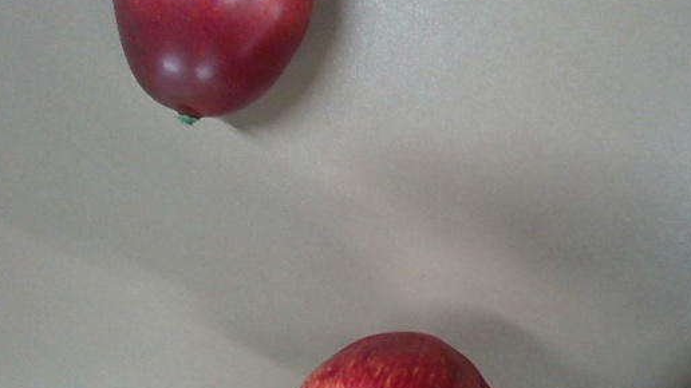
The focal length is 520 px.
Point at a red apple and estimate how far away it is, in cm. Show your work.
Location: (212, 10)
Edges: (118, 29), (305, 29)
Apparent size = 305 - 118 = 187 px
Actual size ≈ 6.2 cm
Distance from the camera = focal length * actual size / apparent size = 520 * 6.2 / 187 = 17.2 cm
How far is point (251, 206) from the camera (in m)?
0.238
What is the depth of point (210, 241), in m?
0.245
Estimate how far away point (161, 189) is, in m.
0.241
